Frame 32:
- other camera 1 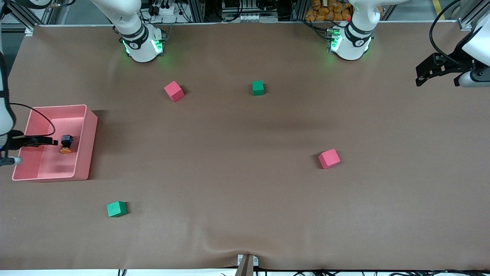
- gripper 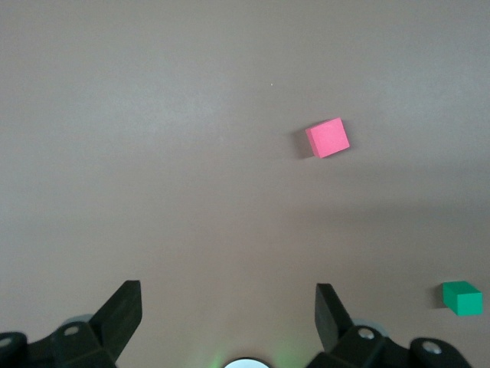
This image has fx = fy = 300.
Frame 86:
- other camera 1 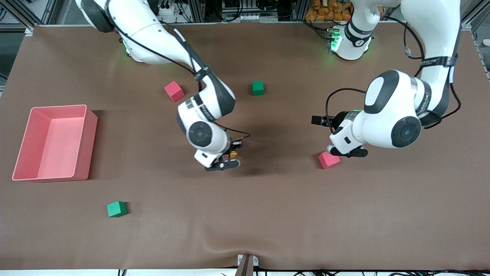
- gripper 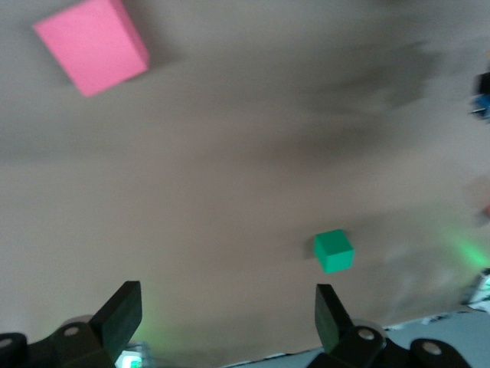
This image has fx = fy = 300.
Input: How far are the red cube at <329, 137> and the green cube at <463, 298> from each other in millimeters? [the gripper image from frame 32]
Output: Looks like 442 mm.
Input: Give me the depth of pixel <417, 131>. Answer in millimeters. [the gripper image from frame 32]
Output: Pixel <417, 131> sits about 602 mm away.
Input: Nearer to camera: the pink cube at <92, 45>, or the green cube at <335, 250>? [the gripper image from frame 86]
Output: the pink cube
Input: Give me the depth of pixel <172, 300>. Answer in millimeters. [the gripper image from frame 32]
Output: 699 mm from the camera.
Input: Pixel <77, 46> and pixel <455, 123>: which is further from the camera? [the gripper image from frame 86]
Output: Pixel <455, 123> is further away.
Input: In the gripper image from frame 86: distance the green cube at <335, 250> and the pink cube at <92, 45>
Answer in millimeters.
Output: Around 439 mm, point to point.
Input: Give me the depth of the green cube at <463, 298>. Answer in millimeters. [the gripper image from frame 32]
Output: Looks like 612 mm.
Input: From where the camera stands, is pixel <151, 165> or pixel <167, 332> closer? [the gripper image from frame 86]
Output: The closer one is pixel <151, 165>.
